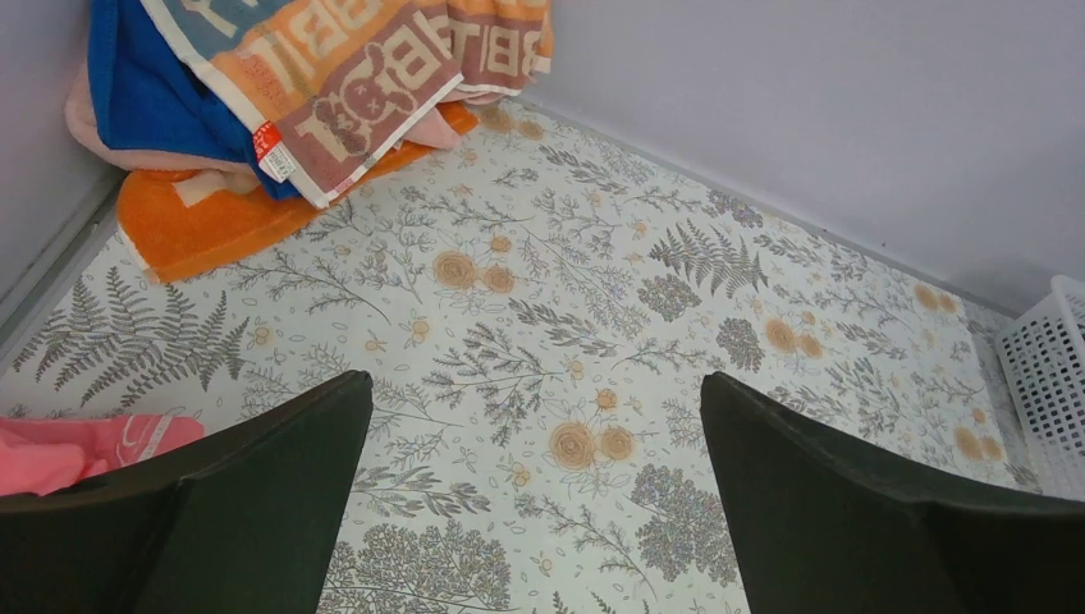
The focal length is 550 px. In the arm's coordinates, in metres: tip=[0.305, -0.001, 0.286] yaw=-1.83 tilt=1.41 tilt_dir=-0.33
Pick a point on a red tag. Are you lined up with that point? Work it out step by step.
Red tag: at (265, 137)
Going straight down, the gripper lands at: (395, 531)
Error right in the picture ≈ -0.135 m
Error up in the picture ≈ 0.245 m
Picture right, in the arm's axes = (cos(yaw), sin(yaw)) = (cos(-1.83), sin(-1.83)) = (-0.256, -0.967)
Picture up, in the arm's axes = (-sin(yaw), cos(yaw)) = (0.967, -0.256)
Move = error right × picture right + error up × picture up = -0.135 × (-0.256, -0.967) + 0.245 × (0.967, -0.256) = (0.271, 0.068) m
New position = tip + move = (0.305, -0.001) + (0.271, 0.068) = (0.576, 0.067) m
Distance to move = √(0.271² + 0.068²) = 0.279 m
Lined up (within 0.02 m)? 0.279 ≥ 0.02, so no
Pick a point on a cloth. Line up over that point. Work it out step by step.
Cloth: at (54, 450)
Going straight down, the gripper lands at: (395, 531)
Error right in the picture ≈ -0.181 m
Error up in the picture ≈ 0.019 m
Picture right, in the arm's axes = (cos(yaw), sin(yaw)) = (cos(-1.83), sin(-1.83)) = (-0.256, -0.967)
Picture up, in the arm's axes = (-sin(yaw), cos(yaw)) = (0.967, -0.256)
Move = error right × picture right + error up × picture up = -0.181 × (-0.256, -0.967) + 0.019 × (0.967, -0.256) = (0.065, 0.170) m
New position = tip + move = (0.305, -0.001) + (0.065, 0.170) = (0.370, 0.169) m
Distance to move = √(0.065² + 0.170²) = 0.182 m
Lined up to begin with (within 0.02 m)? 0.182 ≥ 0.02, so no
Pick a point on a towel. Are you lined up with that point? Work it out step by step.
Towel: at (201, 218)
Going straight down, the gripper lands at: (395, 531)
Error right in the picture ≈ -0.174 m
Error up in the picture ≈ 0.209 m
Picture right, in the arm's axes = (cos(yaw), sin(yaw)) = (cos(-1.83), sin(-1.83)) = (-0.256, -0.967)
Picture up, in the arm's axes = (-sin(yaw), cos(yaw)) = (0.967, -0.256)
Move = error right × picture right + error up × picture up = -0.174 × (-0.256, -0.967) + 0.209 × (0.967, -0.256) = (0.247, 0.115) m
New position = tip + move = (0.305, -0.001) + (0.247, 0.115) = (0.552, 0.114) m
Distance to move = √(0.247² + 0.115²) = 0.272 m
Lined up (within 0.02 m)? 0.272 ≥ 0.02, so no
